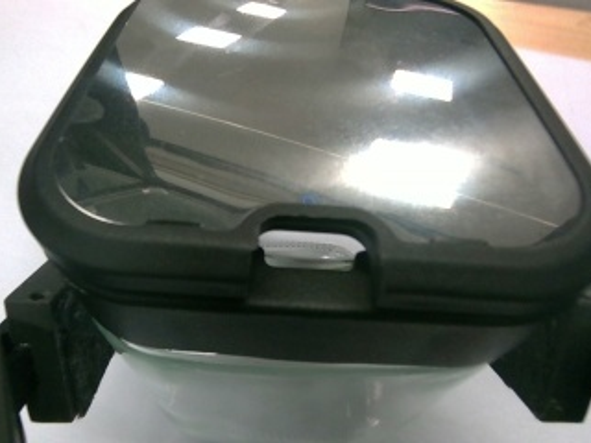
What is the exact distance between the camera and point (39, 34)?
0.236 meters

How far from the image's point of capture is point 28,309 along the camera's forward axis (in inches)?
2.46

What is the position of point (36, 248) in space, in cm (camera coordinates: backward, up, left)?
(-15.4, -1.1, 10.6)

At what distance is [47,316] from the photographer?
6.3 centimetres

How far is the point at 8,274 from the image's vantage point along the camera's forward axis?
14.7cm

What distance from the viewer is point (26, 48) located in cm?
22.8

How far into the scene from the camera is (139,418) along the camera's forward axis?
123 millimetres

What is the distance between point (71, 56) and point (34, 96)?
0.037 meters

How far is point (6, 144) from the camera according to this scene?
0.184 metres

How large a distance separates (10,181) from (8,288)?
0.057 metres

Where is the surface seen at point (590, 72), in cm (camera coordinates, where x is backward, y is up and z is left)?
(-22.5, 7.8, -15.3)

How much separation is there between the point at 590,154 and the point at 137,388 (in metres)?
0.212

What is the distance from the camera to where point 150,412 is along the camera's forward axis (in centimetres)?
12.4
